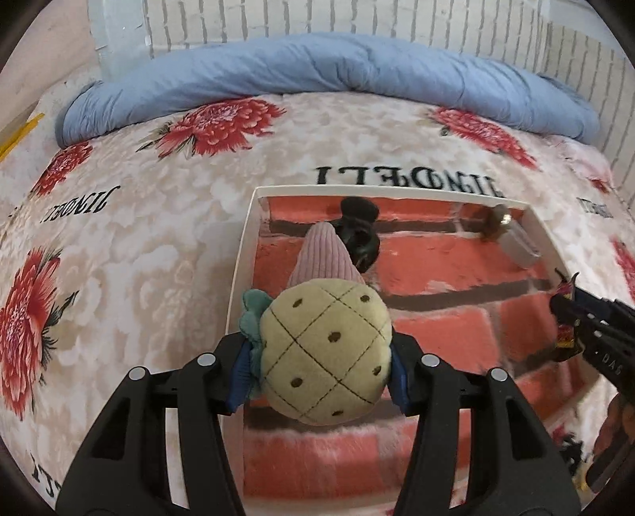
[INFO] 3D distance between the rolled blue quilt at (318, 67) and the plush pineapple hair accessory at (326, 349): 57.3 cm.
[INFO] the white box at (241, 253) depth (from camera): 16.8 cm.
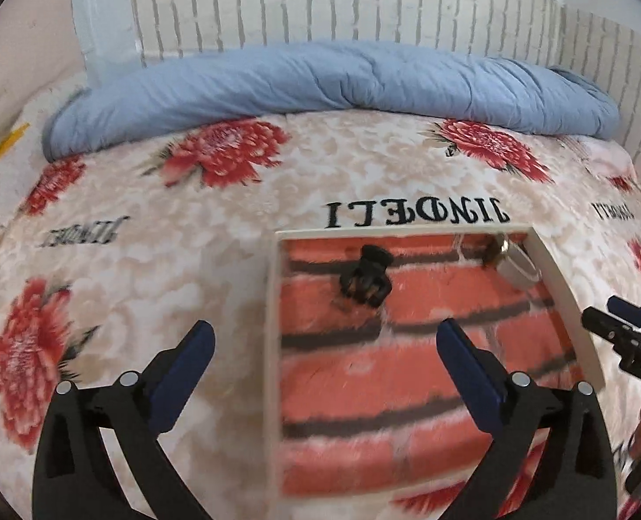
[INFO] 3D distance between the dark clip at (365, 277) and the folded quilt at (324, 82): 48.0 cm.
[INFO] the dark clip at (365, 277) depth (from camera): 23.7 cm.
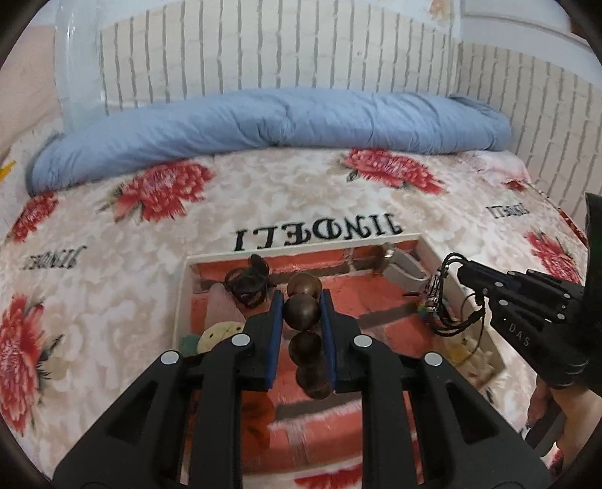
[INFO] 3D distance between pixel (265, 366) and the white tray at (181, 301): 18.6 cm.
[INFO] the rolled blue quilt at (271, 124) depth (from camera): 55.9 cm.
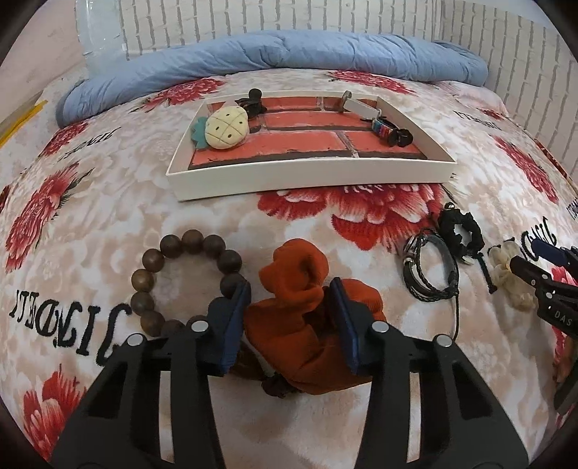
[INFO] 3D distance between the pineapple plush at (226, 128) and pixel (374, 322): 24.8 cm.
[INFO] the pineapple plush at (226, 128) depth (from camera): 23.8 cm.
